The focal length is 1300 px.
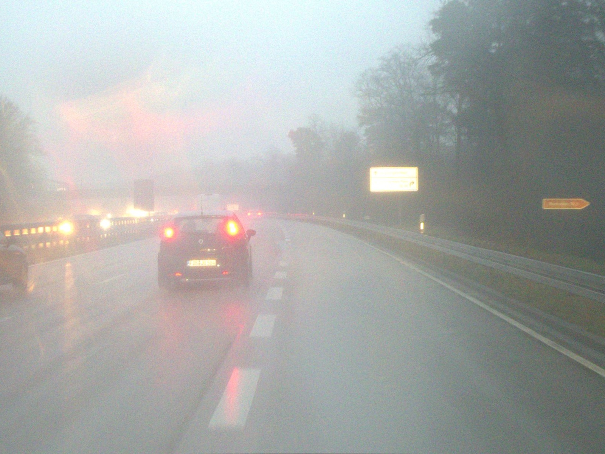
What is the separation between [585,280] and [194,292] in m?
23.3

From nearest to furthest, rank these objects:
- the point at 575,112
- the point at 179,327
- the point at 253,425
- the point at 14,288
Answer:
the point at 253,425, the point at 14,288, the point at 179,327, the point at 575,112

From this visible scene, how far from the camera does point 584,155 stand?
42822 mm

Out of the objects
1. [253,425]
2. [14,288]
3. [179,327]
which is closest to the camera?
[253,425]

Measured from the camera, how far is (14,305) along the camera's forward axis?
798 inches

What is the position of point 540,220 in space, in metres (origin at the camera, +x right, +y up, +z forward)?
(7.87, 0.23, 42.95)

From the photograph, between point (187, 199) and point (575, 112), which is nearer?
point (187, 199)

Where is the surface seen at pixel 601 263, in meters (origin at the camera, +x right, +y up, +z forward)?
(9.84, -1.19, 42.71)

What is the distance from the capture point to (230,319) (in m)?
22.4

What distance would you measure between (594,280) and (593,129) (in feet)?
16.1

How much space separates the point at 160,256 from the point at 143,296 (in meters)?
0.74

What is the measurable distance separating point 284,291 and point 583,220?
22.7 meters

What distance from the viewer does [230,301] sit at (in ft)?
73.5

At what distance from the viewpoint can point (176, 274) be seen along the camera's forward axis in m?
22.4

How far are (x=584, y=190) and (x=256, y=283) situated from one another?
22.9m

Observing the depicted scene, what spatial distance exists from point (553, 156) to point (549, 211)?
1.84m

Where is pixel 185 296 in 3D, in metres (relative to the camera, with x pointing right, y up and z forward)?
(-2.01, -1.19, 22.36)

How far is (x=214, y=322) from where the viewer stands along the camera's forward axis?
73.4ft

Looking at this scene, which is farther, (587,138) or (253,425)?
(587,138)

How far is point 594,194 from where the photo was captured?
42.7 m

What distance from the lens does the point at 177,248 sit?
22367 millimetres

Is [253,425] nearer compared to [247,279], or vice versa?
[253,425]

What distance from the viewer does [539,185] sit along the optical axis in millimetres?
43088
